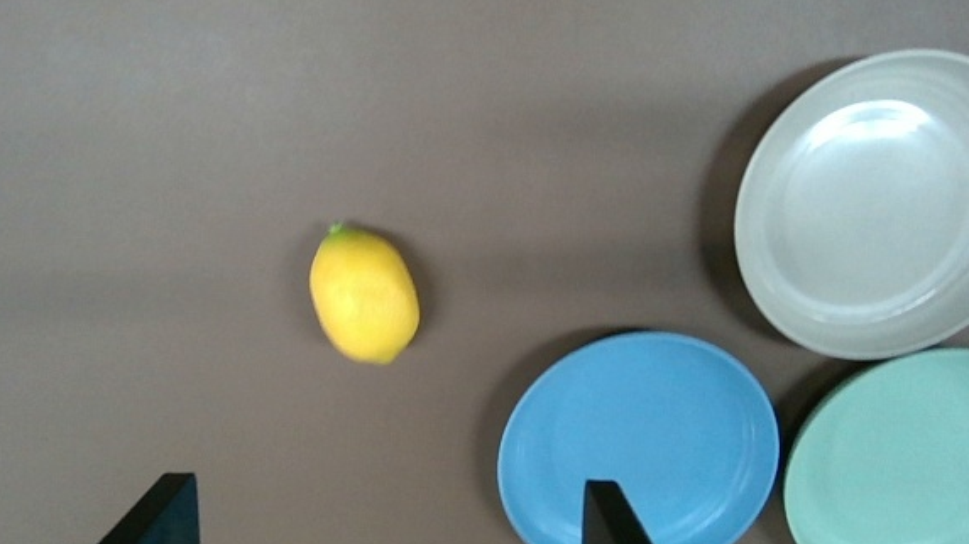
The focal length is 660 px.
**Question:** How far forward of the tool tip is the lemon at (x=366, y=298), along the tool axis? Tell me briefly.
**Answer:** 234 mm.

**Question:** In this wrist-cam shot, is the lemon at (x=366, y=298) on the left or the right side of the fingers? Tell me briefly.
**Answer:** Left, as far as I can tell.

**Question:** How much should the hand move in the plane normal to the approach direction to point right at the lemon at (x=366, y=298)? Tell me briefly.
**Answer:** You'd move 30 mm to the left and 21 mm up.

